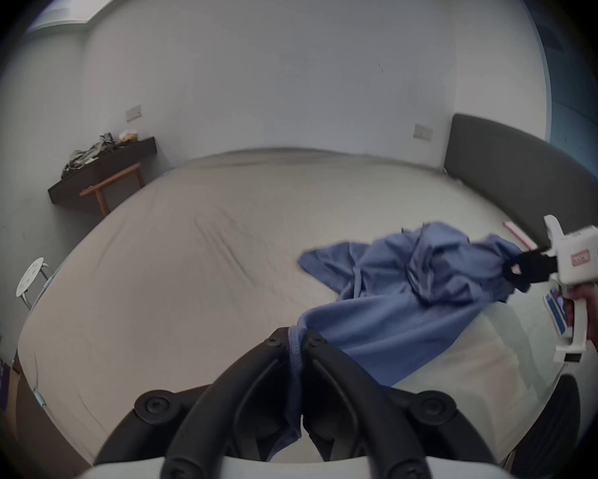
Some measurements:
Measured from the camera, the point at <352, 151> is 1205 mm away.
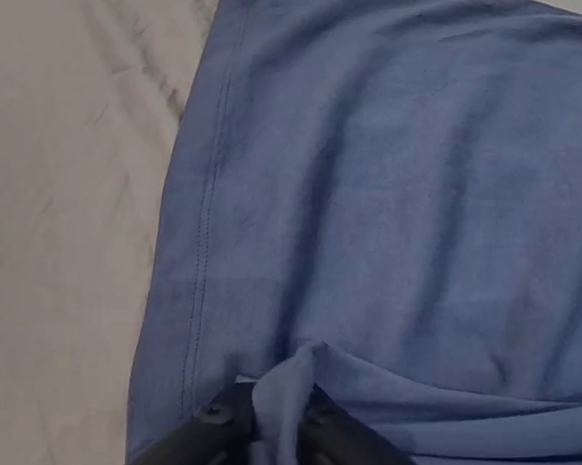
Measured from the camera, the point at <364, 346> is 128 mm away.
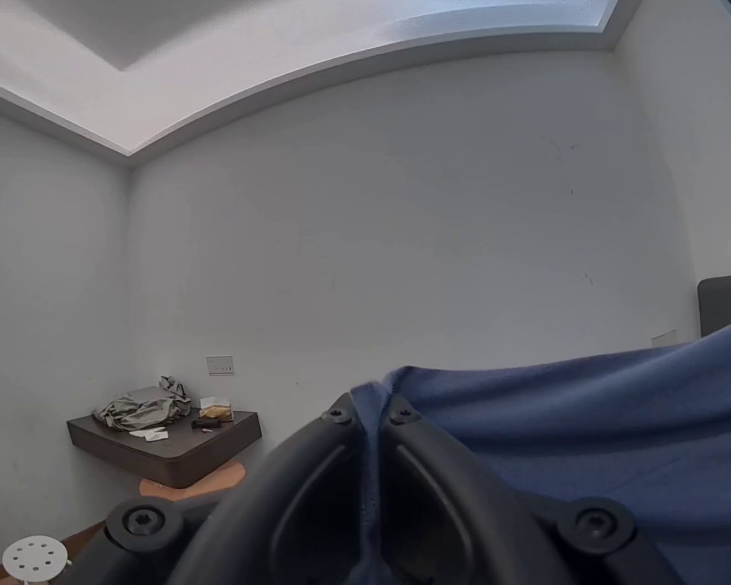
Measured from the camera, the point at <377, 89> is 1363 mm away.
